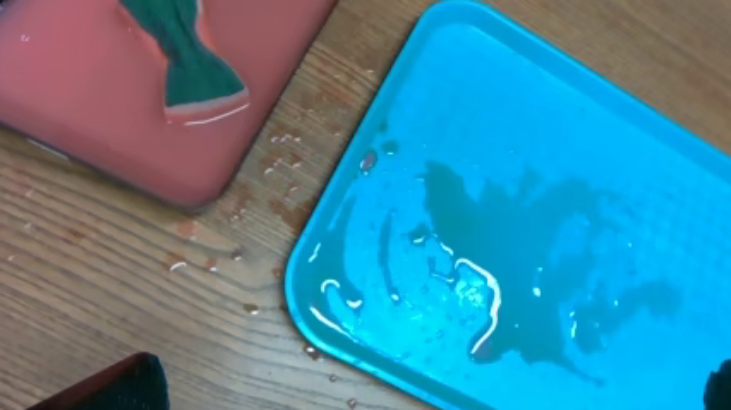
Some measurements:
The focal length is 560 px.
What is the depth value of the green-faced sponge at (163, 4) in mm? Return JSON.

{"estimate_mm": 359}

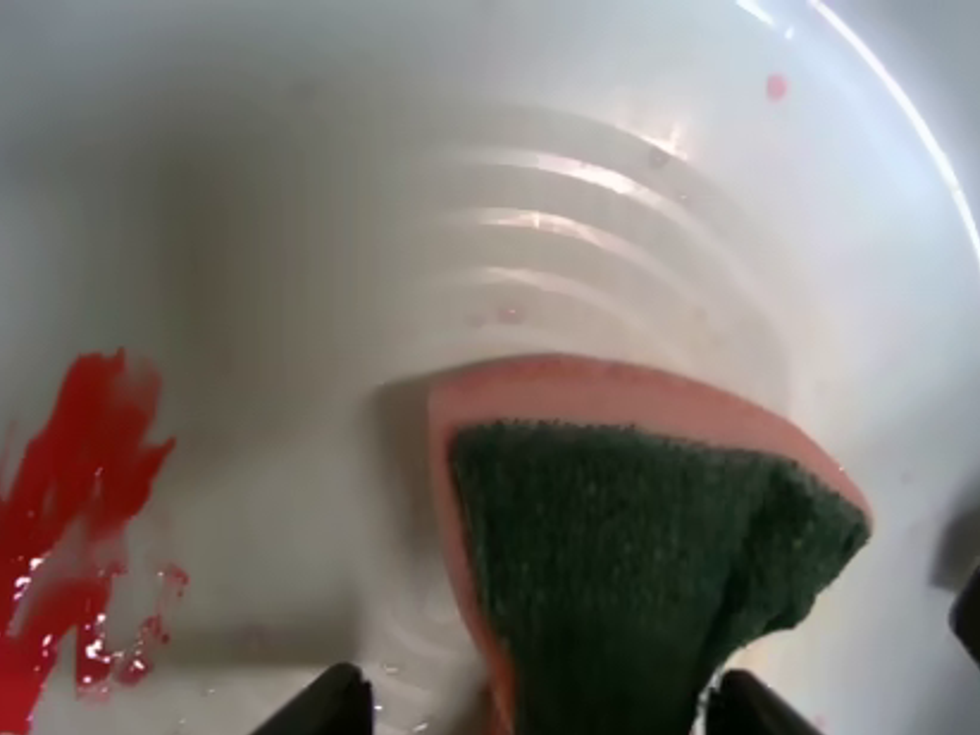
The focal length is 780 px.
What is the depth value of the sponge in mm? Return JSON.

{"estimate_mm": 81}

